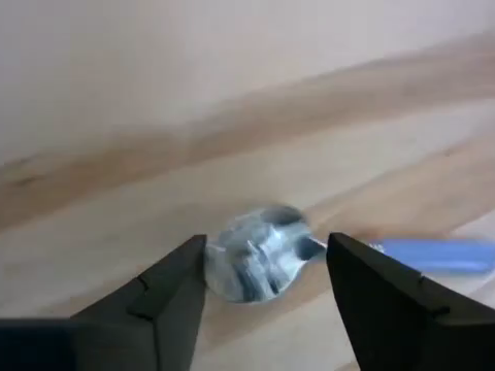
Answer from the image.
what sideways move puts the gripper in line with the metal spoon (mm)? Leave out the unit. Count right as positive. -4
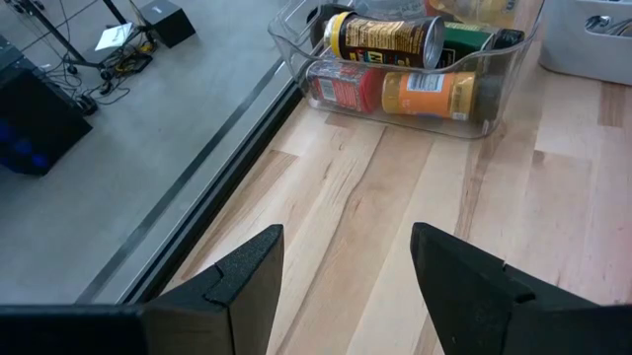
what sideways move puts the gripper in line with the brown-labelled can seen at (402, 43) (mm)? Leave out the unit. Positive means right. 68
